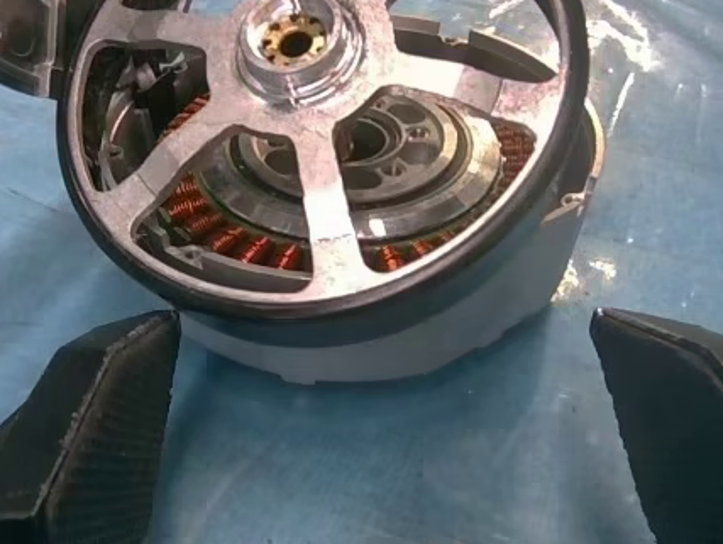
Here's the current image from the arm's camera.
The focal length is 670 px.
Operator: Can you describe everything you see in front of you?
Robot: An opened motor sits on a scuffed blue surface, with a spoked silver wheel with a black rim tilted over its round grey body. Copper windings show through the gaps between the spokes. My two black gripper fingers are visible at the lower left and right.
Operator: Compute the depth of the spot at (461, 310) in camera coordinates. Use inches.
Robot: 4.2 inches
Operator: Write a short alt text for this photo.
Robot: A partly disassembled electric motor with a spoked metal wheel resting on top, between two black gripper fingers on a blue surface.
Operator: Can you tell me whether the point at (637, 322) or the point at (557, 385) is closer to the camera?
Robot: The point at (637, 322)
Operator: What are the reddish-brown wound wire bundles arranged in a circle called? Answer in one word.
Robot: Coils
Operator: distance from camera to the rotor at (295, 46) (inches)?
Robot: 4.2 inches
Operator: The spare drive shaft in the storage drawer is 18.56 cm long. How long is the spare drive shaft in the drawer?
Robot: 18.56 cm
